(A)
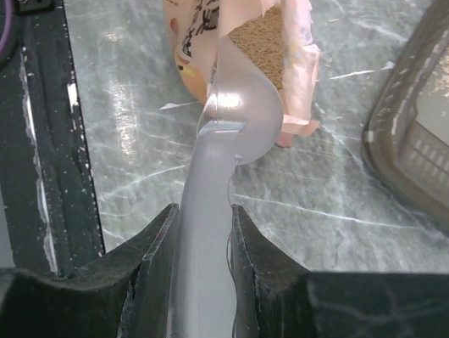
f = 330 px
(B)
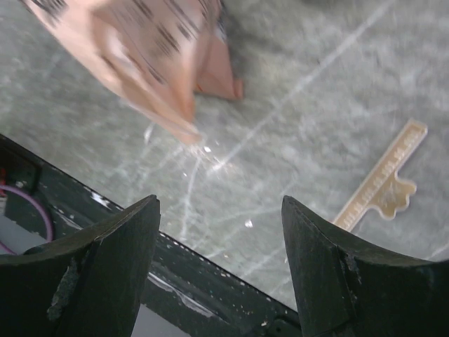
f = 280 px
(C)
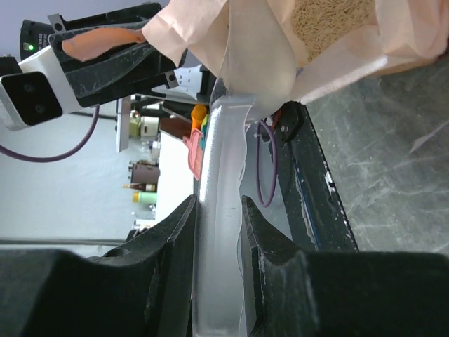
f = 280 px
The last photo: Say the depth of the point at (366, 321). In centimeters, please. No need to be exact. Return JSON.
{"answer_cm": 3}
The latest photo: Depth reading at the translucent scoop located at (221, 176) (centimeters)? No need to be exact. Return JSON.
{"answer_cm": 13}
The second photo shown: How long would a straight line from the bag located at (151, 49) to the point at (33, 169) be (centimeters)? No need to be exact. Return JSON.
{"answer_cm": 34}
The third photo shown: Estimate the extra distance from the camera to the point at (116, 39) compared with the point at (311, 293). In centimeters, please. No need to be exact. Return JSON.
{"answer_cm": 18}
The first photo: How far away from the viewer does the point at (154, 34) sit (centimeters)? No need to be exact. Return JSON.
{"answer_cm": 44}
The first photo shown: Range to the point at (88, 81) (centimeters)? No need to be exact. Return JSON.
{"answer_cm": 43}
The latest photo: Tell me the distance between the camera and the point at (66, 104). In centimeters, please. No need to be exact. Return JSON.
{"answer_cm": 25}
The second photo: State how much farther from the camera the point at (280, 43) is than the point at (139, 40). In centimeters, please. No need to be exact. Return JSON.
{"answer_cm": 11}
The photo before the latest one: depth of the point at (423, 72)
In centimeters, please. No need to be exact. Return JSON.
{"answer_cm": 27}
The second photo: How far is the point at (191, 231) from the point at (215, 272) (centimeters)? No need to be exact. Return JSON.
{"answer_cm": 6}
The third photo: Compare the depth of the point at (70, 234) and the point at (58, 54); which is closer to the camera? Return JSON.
{"answer": "point at (58, 54)"}
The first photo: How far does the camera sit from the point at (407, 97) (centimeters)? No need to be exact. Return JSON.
{"answer_cm": 36}
